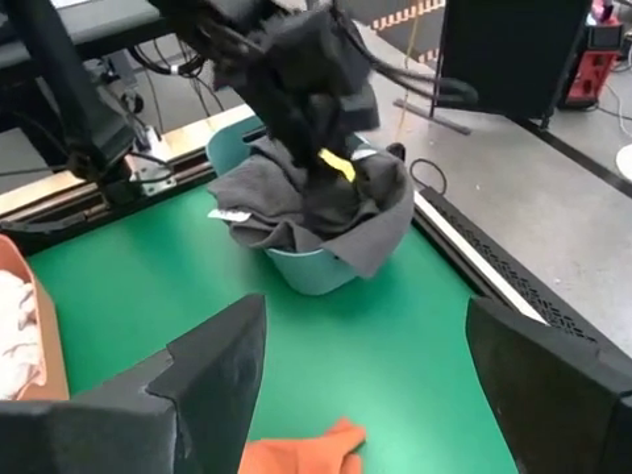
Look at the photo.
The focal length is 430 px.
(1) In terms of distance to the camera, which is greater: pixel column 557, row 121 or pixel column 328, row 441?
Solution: pixel column 557, row 121
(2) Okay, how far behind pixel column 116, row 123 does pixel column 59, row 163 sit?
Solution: 297 mm
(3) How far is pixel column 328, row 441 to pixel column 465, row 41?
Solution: 1969 mm
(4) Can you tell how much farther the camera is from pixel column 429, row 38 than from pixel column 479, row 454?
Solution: 2354 mm
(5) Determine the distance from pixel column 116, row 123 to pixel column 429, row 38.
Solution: 2648 mm
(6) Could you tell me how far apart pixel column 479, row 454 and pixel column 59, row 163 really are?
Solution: 946 mm
